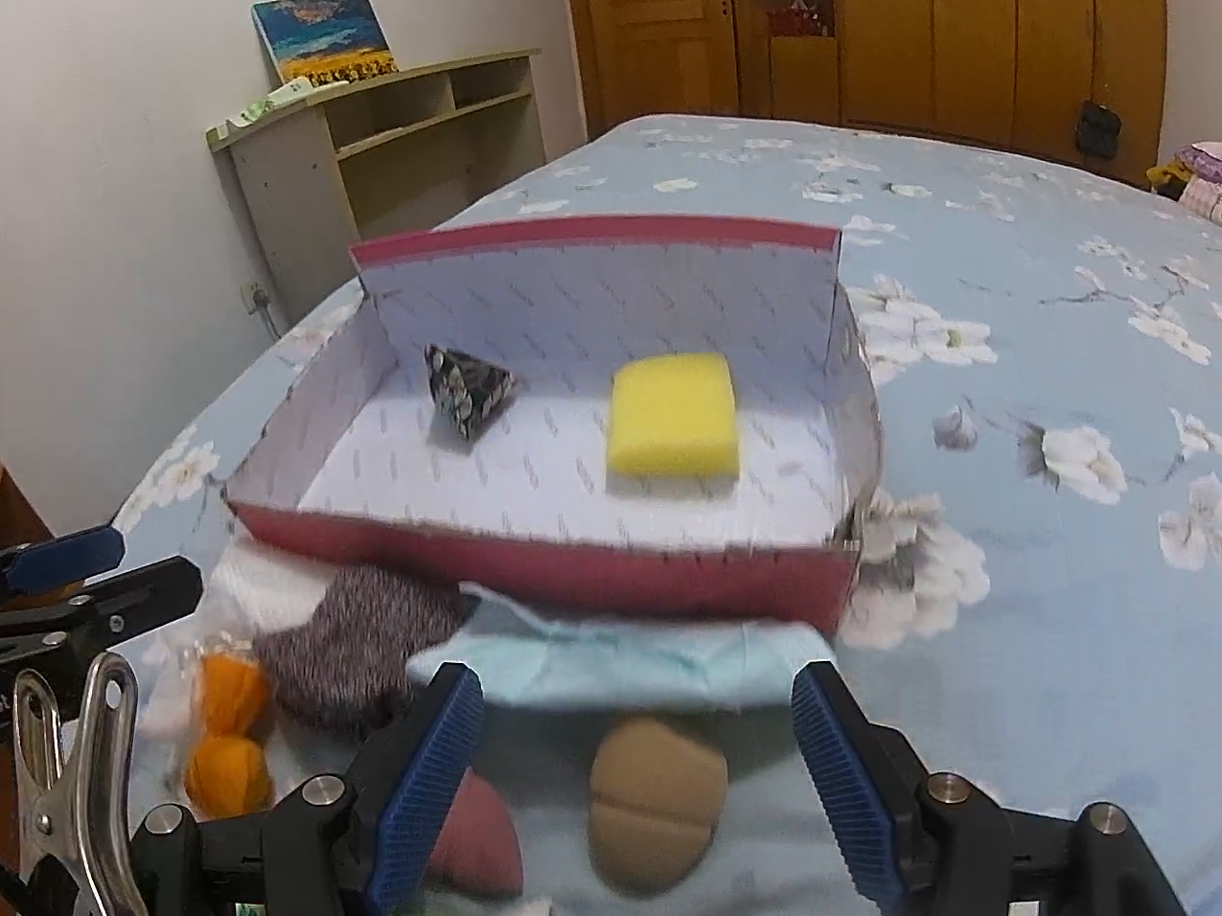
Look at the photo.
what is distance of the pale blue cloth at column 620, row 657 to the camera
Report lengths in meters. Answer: Maybe 0.169 m.
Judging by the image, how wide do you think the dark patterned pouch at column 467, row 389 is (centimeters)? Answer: roughly 3.5 cm
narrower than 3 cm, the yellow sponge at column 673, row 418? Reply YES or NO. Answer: NO
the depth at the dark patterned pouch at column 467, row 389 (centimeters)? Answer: 28.1 cm or so.
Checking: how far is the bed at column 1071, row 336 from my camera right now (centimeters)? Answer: The camera is 34.6 cm from the bed at column 1071, row 336.
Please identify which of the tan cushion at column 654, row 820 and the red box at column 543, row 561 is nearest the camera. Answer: Pretty sure it's the tan cushion.
